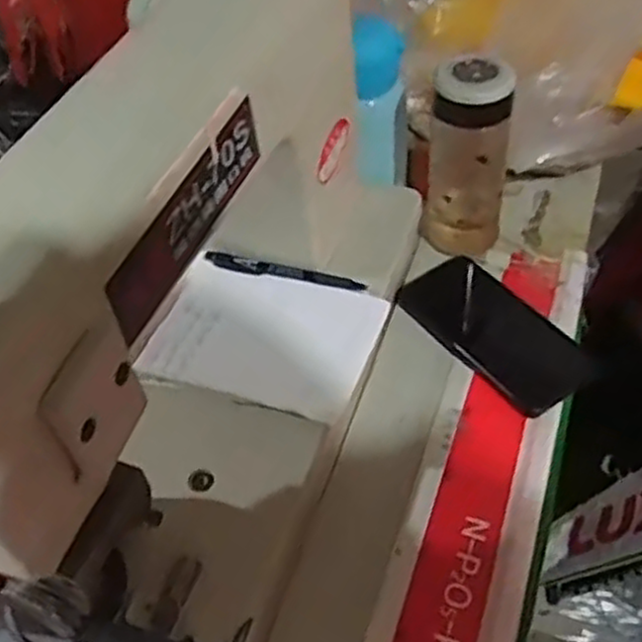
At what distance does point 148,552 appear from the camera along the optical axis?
0.492m

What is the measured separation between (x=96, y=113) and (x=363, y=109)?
0.273 m

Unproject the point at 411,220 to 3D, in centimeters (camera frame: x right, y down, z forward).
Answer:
(7.9, -8.9, 69.9)

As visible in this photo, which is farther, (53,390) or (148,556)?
(148,556)

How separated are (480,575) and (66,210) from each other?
35.1 cm

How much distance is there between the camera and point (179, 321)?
23.91 inches

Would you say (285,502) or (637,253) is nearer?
(285,502)

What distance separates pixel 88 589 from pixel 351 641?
6.94 inches

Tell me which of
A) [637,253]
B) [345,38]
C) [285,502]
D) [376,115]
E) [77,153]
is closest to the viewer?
[77,153]

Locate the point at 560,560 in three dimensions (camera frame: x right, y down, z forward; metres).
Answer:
(0.337, 0.338, 1.111)

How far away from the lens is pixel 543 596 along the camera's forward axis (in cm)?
116.4

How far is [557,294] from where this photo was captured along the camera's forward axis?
0.669 meters

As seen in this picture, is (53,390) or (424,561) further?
(424,561)

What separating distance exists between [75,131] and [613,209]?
865 millimetres

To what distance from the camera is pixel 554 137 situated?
682 millimetres

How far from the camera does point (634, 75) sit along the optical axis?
2.481 feet

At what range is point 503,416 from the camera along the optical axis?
1.977 ft

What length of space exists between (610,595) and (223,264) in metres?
0.848

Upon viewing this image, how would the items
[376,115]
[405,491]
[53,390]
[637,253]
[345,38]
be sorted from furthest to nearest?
[637,253] > [376,115] > [345,38] > [405,491] > [53,390]

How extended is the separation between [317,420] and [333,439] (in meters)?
0.017

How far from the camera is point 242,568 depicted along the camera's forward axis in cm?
48.6

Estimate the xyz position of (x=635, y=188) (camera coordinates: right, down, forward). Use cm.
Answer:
(42.3, -17.8, 107.1)

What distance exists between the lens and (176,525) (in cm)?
50.3
